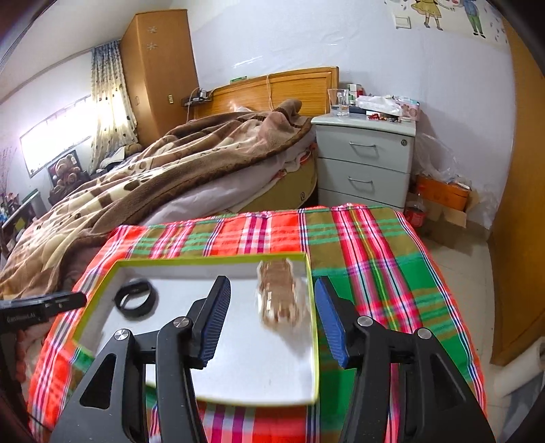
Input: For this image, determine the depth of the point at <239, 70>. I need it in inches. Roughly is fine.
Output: around 52 inches
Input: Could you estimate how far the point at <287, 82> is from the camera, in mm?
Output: around 1058 millimeters
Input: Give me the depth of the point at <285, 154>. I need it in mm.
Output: around 722 millimeters
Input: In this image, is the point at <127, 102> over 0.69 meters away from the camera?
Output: yes
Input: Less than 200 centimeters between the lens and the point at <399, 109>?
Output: yes
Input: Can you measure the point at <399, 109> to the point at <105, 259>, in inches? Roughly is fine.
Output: around 42 inches
